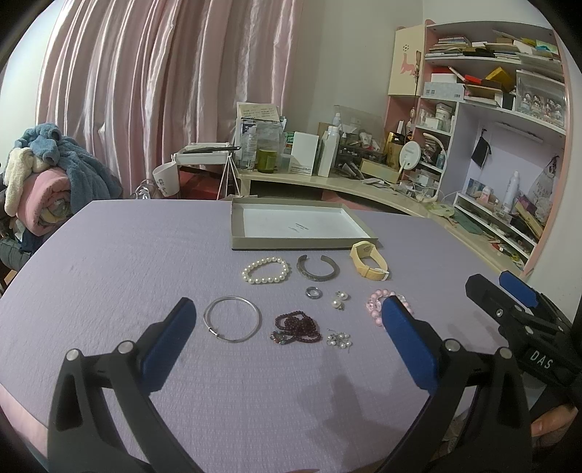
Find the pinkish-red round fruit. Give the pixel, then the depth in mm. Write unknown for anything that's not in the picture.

unknown

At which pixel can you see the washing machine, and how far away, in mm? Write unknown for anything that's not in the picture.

unknown

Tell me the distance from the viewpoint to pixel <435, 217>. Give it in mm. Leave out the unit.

794

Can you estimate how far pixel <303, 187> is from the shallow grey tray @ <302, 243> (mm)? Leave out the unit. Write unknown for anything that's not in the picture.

664

